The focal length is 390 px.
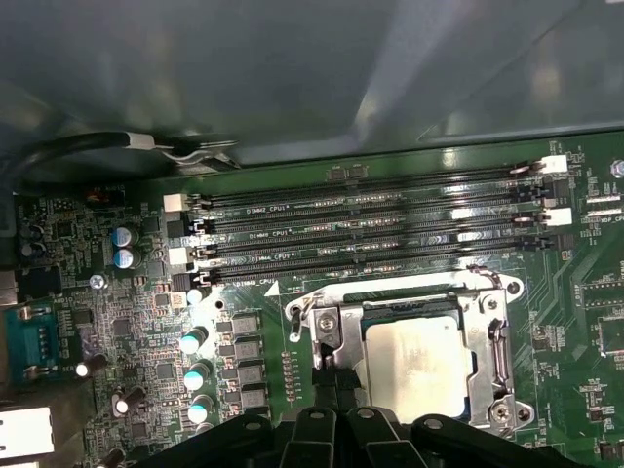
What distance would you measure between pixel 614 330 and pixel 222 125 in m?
0.187

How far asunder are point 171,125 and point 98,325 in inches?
3.98

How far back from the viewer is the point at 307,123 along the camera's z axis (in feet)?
0.426

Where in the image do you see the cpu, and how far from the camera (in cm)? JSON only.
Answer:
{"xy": [418, 366], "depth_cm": 16.1}

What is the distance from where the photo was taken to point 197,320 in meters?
0.167

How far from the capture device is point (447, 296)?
16.4 cm

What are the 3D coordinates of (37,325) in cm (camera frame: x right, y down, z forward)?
(-11.6, 3.7, 16.1)

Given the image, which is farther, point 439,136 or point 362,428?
point 439,136

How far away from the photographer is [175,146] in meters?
0.137

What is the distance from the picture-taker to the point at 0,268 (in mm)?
142

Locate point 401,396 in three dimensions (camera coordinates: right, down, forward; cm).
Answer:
(3.8, 6.6, 16.1)

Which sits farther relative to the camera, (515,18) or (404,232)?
(404,232)

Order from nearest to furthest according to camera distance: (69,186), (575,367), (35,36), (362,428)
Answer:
(35,36) < (362,428) < (69,186) < (575,367)

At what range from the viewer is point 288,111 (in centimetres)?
11.6

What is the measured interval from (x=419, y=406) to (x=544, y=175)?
0.108 metres

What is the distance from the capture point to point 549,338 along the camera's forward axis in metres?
0.170

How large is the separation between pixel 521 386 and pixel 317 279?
10.3cm

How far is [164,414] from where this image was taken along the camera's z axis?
0.550ft
